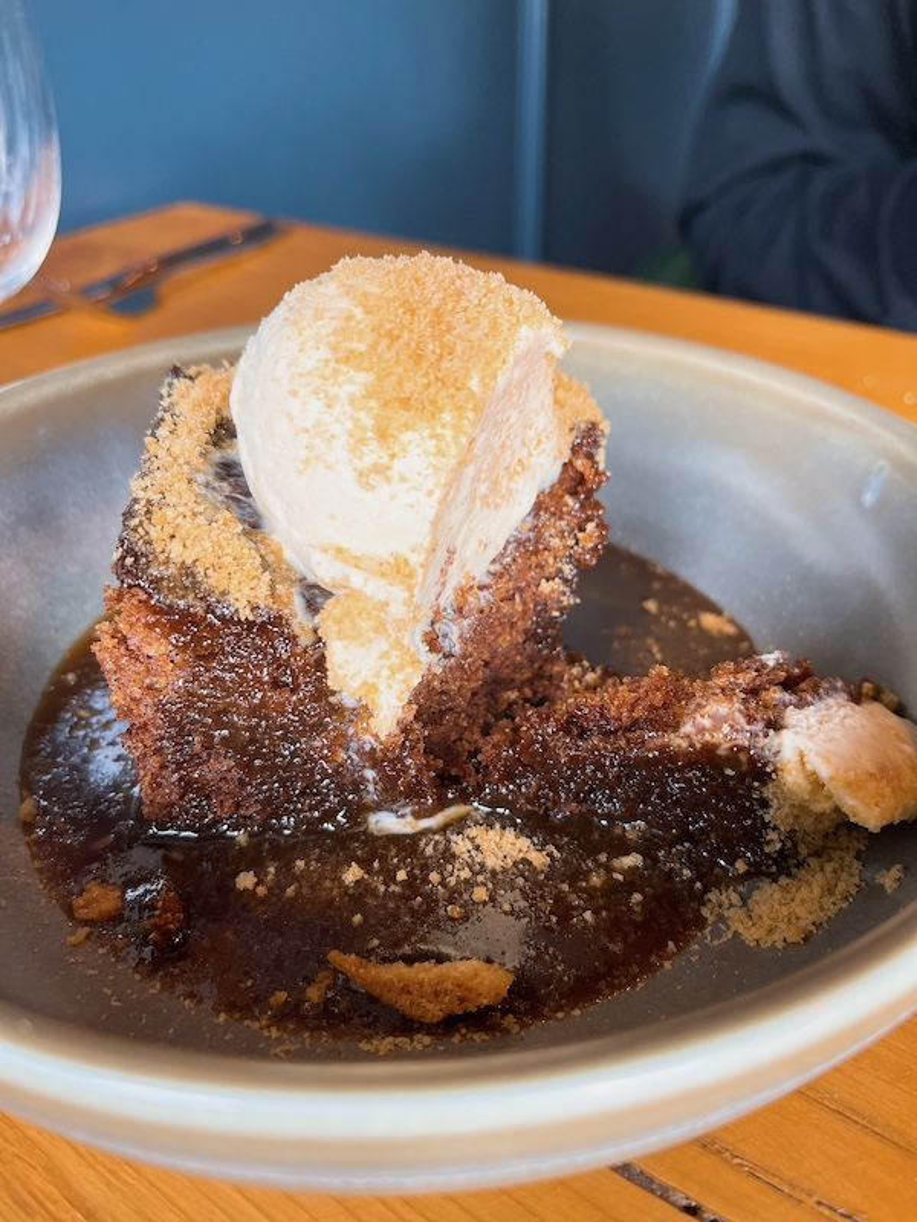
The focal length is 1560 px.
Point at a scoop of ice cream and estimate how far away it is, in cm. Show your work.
Pixel: (396, 446)
Endpoints: (373, 726), (424, 254)
Apparent size = √((424 − 373)² + (726 − 254)²) = 475 px
True size ≈ 7.2 cm
Depth = focal length × true size ÷ apparent size = 1560 × 7.2 ÷ 475 = 23.6 cm
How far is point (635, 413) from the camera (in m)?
0.317
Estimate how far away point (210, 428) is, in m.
0.257
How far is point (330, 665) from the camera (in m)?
0.238
